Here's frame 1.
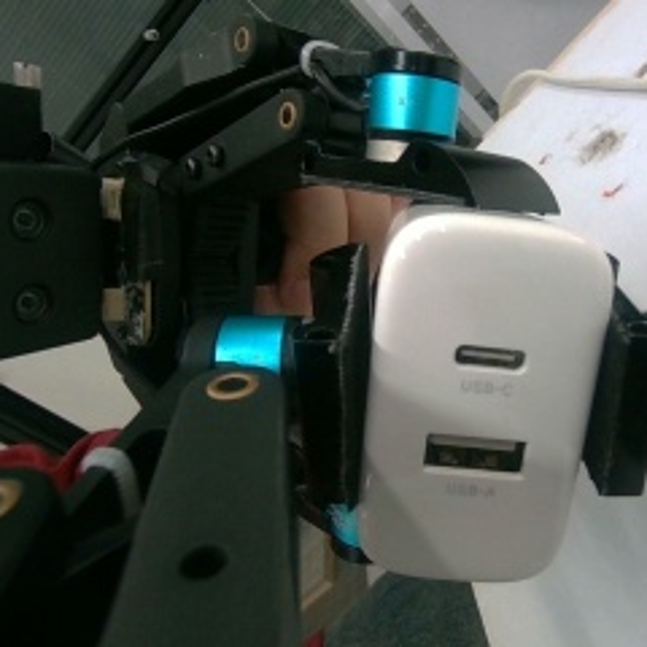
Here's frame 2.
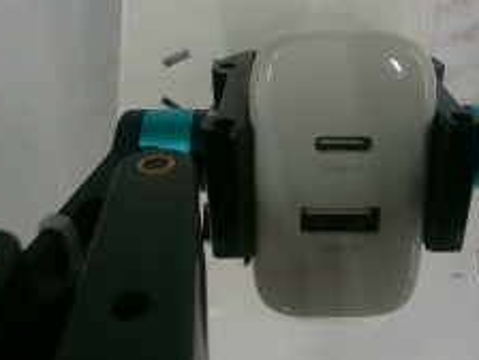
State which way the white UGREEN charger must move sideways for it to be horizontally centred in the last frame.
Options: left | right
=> left
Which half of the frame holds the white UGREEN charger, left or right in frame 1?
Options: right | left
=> right
